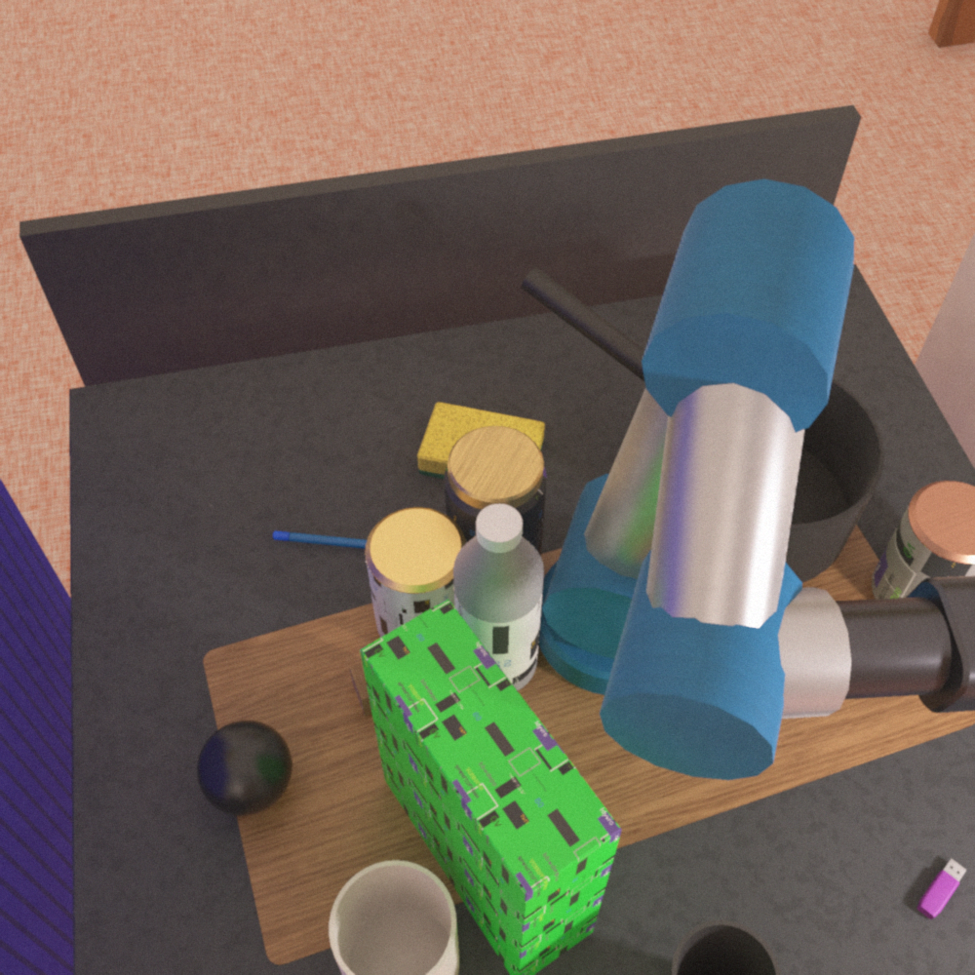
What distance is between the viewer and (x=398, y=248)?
1.129 meters

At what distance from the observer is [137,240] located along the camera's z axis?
3.457ft

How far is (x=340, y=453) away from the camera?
40.19 inches

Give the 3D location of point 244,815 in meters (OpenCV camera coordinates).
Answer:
(-0.170, 0.229, 0.800)

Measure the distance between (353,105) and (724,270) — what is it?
204.7cm

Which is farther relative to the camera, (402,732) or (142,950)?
(142,950)

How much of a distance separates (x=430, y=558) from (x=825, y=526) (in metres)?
0.300

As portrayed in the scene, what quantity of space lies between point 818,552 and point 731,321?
1.325ft

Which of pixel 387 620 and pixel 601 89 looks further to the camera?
pixel 601 89

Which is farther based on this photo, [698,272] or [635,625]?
[635,625]

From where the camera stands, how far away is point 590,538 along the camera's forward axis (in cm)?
79.7

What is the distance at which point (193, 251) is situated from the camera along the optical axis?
107.7 cm

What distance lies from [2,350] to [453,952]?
1662 mm

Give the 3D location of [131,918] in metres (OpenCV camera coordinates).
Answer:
(-0.245, 0.297, 0.787)

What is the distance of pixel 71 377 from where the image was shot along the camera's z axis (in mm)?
1997

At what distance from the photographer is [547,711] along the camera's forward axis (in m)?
0.876

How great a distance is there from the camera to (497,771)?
2.070ft

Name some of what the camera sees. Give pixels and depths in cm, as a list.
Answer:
- plug (941,889): 78.9 cm
- bottle (501,591): 76.7 cm
